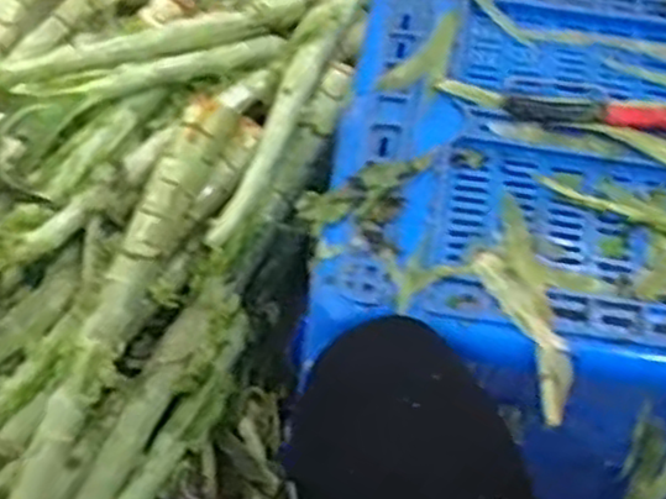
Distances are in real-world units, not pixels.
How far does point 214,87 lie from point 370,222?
42.1 cm

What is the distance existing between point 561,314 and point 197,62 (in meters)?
0.556

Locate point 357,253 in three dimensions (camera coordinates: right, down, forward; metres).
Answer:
(0.018, 0.003, 0.652)

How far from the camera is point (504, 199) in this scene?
692 millimetres

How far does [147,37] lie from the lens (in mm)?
978

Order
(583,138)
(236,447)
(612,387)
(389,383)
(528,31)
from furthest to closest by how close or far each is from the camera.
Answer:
(236,447), (528,31), (583,138), (612,387), (389,383)

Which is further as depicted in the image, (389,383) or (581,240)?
(581,240)

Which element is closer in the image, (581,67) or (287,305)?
(581,67)

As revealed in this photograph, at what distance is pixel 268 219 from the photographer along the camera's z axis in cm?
92.7

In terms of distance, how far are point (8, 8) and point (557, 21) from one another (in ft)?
2.517

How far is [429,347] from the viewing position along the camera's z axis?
0.594 meters

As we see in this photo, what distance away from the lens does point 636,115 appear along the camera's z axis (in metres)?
0.727

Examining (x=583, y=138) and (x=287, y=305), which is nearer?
(x=583, y=138)

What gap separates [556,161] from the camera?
2.335 feet

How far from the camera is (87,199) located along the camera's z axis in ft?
2.852

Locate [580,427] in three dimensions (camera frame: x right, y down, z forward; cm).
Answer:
(19.4, 14.0, 68.8)

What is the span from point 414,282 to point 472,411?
11.9cm

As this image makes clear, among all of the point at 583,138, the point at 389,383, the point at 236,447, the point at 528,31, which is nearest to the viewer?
the point at 389,383

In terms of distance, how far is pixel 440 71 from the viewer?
75.5 cm

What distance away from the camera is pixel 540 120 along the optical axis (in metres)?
0.724

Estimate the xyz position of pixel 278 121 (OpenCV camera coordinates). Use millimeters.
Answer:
(-56, -132, 916)

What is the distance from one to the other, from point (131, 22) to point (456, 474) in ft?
2.525

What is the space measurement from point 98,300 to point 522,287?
1.404ft
